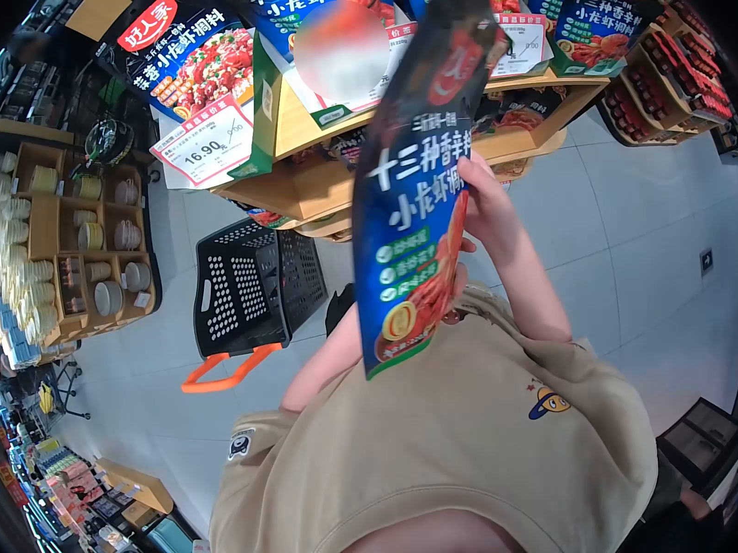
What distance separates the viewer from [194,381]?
2.215 feet

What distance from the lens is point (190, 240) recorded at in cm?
166.8

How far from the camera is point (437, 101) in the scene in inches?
5.68

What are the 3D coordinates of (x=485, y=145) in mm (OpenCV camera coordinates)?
(309, -350, 647)

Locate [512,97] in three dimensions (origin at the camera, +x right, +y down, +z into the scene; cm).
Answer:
(32.0, -40.3, 47.9)

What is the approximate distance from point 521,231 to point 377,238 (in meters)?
0.190

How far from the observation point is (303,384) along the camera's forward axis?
1.149 feet

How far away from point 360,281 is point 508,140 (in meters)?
0.735

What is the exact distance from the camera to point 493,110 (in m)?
0.467

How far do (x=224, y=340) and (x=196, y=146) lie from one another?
0.918 m

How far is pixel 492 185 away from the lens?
212 mm

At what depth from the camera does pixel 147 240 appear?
5.630 ft

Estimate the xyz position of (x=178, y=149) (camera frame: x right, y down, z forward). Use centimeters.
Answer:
(-25.3, -17.3, 28.8)

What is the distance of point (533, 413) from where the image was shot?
16.9cm

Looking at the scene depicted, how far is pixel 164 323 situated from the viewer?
1.646 metres

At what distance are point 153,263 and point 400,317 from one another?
2.230 metres
